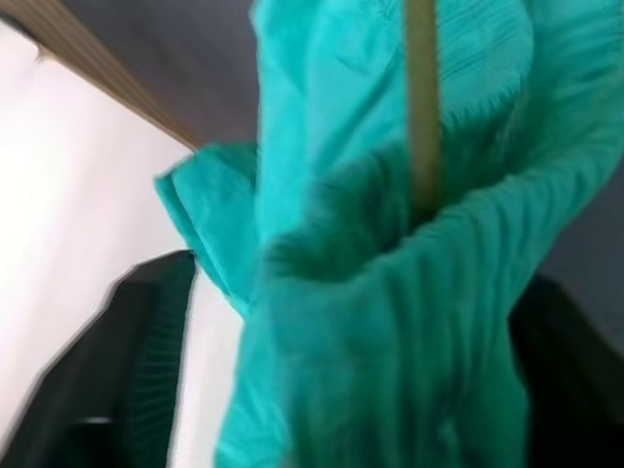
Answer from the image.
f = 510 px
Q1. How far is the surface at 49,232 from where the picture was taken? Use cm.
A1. 34.0 centimetres

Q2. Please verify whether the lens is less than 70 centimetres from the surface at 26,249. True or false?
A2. True

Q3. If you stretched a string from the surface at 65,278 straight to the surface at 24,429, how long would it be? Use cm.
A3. 28.8 centimetres

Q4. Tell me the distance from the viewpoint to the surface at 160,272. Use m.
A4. 0.084 metres

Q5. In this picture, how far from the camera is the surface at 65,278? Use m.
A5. 0.322 metres

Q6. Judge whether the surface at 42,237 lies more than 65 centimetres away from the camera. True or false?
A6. False

